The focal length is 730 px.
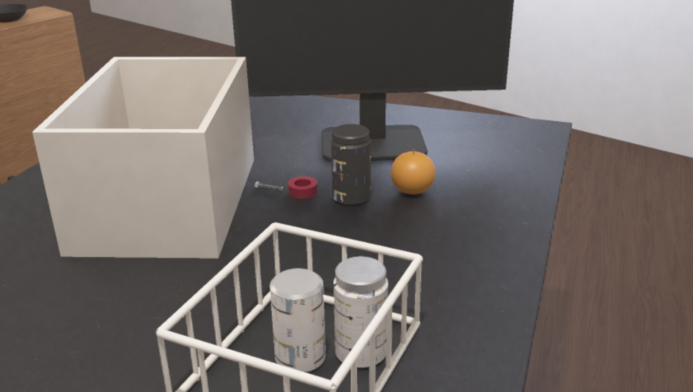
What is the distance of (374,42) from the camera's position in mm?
1480

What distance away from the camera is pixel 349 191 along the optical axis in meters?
1.321

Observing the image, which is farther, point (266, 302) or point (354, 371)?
point (266, 302)

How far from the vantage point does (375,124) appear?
1573 mm

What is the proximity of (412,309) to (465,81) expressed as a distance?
0.636 metres

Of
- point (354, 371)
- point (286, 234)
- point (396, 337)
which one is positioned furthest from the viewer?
point (286, 234)

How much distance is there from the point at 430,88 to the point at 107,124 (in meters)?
0.649

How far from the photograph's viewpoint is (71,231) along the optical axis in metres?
1.174

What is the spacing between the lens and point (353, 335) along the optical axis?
0.918 m

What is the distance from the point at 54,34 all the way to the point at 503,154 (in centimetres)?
145.9

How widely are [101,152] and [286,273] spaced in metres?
0.382

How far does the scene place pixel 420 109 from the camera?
1.768 meters

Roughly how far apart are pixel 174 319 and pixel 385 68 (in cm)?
81.7

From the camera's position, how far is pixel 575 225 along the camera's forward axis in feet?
9.277

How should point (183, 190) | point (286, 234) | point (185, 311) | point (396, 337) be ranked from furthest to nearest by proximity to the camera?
1. point (286, 234)
2. point (183, 190)
3. point (396, 337)
4. point (185, 311)

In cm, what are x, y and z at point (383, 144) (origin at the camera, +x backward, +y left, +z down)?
(-156.1, -7.9, -11.0)

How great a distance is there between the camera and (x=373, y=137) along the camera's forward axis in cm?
158.6

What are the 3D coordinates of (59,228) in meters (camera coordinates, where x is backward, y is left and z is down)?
(-1.173, 0.459, 0.052)

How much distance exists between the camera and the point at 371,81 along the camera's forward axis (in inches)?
59.72

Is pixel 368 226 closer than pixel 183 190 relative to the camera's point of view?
No

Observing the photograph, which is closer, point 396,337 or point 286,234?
point 396,337

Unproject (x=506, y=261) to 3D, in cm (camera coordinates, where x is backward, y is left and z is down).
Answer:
(-116.7, -25.5, 10.4)

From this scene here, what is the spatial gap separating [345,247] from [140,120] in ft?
2.175
